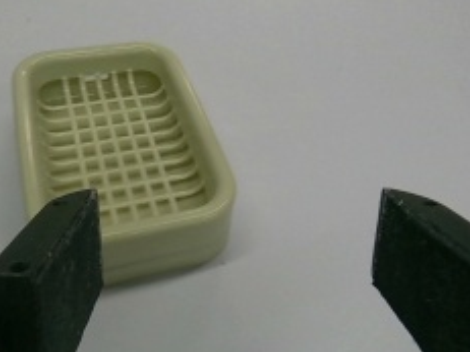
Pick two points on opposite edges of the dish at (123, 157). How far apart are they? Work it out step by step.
Physical span ≈ 8.3 cm
Edges: (23, 175), (221, 152)
Span in pixels = √((221 - 23)² + (175 - 152)²) = 199 px
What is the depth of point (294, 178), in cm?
23.1
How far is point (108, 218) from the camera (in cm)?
18.7
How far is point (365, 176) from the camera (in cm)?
23.6
